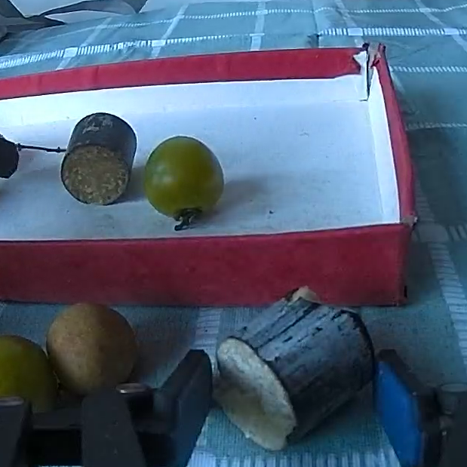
<question>Verify: width of the green tomato @ (182, 178) > 25 millimetres?</question>
<answer>yes</answer>
<question>Which one's further back, the red-rimmed white tray or the green tomato @ (182, 178)?</question>
<answer>Between the red-rimmed white tray and the green tomato @ (182, 178), the object deeper in the scene is the red-rimmed white tray.</answer>
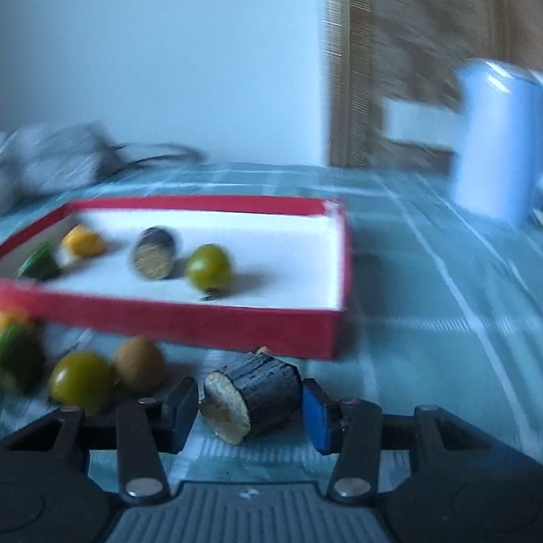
<question>Which one's further back, the green tomato @ (209, 265) or the tray?</question>
<answer>Between the green tomato @ (209, 265) and the tray, the object deeper in the scene is the tray.</answer>
